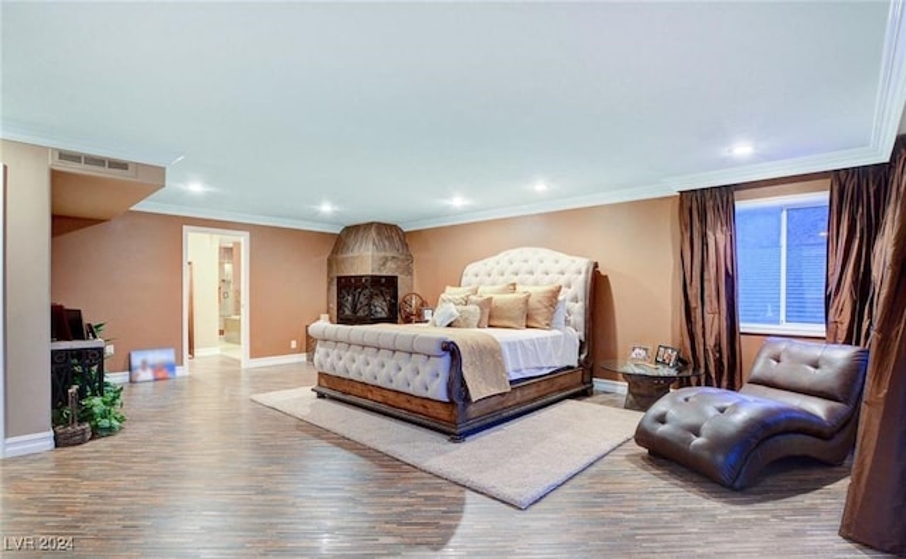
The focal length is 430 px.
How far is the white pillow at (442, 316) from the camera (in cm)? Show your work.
Edge pixels: (432, 315), (459, 315)
Physical size ≈ 30.0 cm
Size in the image = 459 − 432 = 27 px
Depth = focal length × physical size ÷ size in the image = 430 × 30.0 ÷ 27 = 477.8 cm
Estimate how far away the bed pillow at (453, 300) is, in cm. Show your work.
Edge pixels: (438, 299), (467, 299)
Physical size ≈ 35.7 cm
Size in the image = 467 − 438 = 29 px
Depth = focal length × physical size ÷ size in the image = 430 × 35.7 ÷ 29 = 529.3 cm
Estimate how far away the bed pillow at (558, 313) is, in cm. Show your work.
Edge pixels: (565, 297), (557, 329)
Physical size ≈ 38.9 cm
Size in the image = √((565 − 557)² + (329 − 297)²) = 33 px
Depth = focal length × physical size ÷ size in the image = 430 × 38.9 ÷ 33 = 506.9 cm
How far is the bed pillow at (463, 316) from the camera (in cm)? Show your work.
Edge pixels: (449, 326), (478, 326)
Physical size ≈ 32.1 cm
Size in the image = 478 − 449 = 29 px
Depth = focal length × physical size ÷ size in the image = 430 × 32.1 ÷ 29 = 476.0 cm
